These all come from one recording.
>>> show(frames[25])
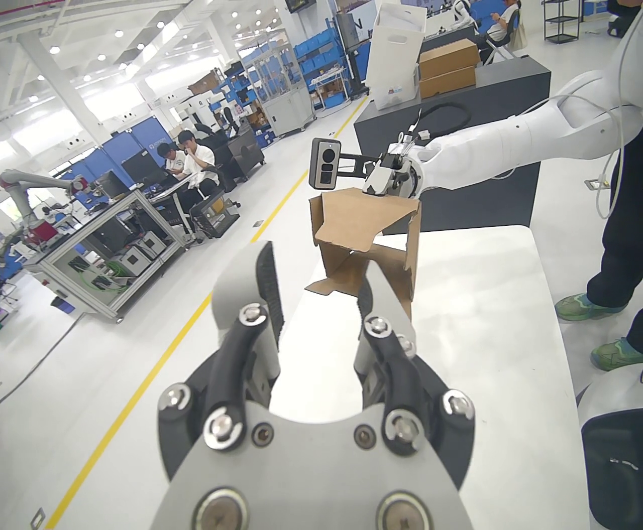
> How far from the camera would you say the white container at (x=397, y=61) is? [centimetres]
about 95 centimetres
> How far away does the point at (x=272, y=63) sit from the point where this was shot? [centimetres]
about 526 centimetres
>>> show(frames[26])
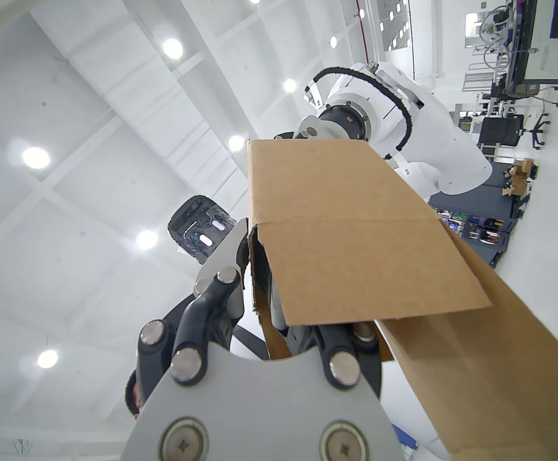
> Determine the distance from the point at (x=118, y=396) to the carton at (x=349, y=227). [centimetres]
about 583 centimetres
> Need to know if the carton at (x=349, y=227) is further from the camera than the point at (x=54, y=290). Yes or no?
no
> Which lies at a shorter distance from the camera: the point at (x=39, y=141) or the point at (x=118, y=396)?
the point at (x=39, y=141)
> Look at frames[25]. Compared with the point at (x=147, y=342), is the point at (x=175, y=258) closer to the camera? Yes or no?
no
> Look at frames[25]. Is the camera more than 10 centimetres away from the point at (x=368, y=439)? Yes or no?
no
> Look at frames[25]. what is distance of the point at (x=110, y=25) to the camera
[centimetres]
about 481 centimetres
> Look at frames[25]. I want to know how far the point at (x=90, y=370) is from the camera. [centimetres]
about 208 centimetres
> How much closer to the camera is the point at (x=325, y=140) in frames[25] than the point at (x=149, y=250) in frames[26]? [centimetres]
329 centimetres
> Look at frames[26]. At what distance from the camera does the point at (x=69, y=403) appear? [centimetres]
about 351 centimetres
